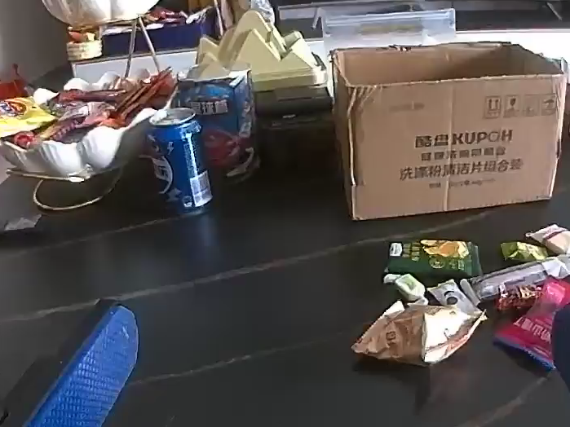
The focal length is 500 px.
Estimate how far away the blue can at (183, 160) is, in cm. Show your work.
Physical size ≈ 5.7 cm
Edge pixels: (153, 165), (203, 157)
Apparent size = √((203 − 153)² + (165 − 157)²) = 51 px
Distance from the camera = focal length × physical size / apparent size = 500 × 5.7 / 51 = 55.9 cm
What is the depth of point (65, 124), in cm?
56.1
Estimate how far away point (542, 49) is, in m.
1.65
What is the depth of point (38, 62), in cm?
291.9
